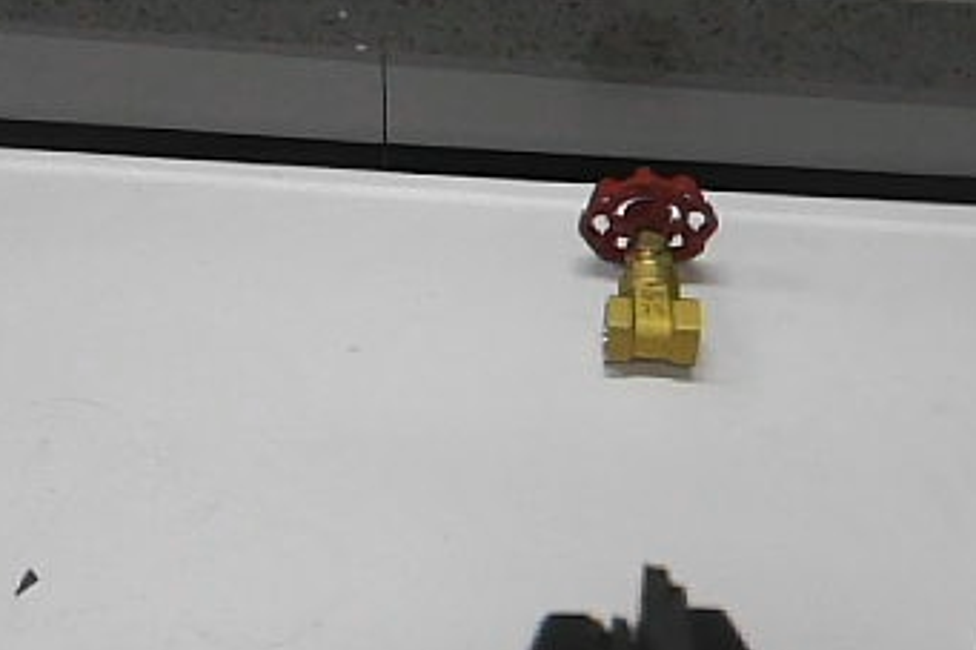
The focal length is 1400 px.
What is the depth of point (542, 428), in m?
0.483
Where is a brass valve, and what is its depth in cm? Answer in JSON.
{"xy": [648, 221], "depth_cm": 53.3}
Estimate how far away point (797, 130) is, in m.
0.593
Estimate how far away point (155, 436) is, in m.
0.463
